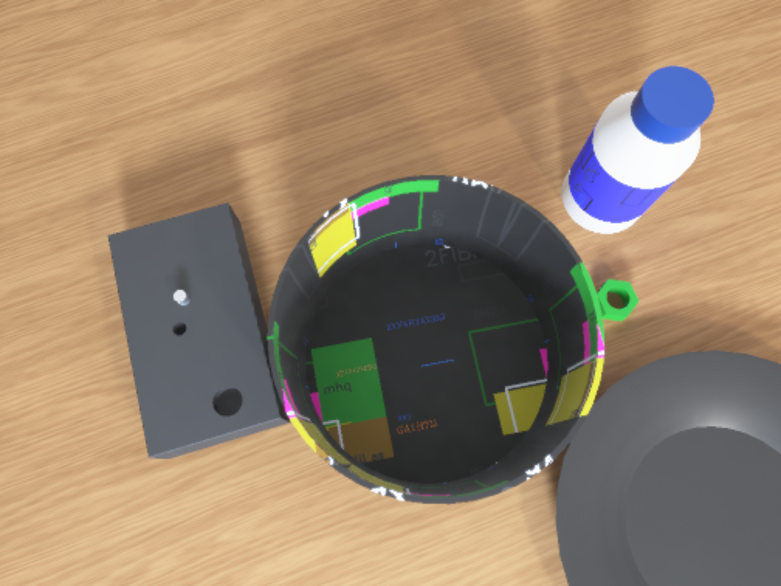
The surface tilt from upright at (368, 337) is 90 degrees.
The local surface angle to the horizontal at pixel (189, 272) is 0 degrees.
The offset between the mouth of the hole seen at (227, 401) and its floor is 8 mm.
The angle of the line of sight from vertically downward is 16 degrees.
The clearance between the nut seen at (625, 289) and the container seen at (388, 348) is 31 mm.
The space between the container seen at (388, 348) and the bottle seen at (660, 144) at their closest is 48 mm.
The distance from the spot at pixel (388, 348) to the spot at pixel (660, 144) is 160 mm.
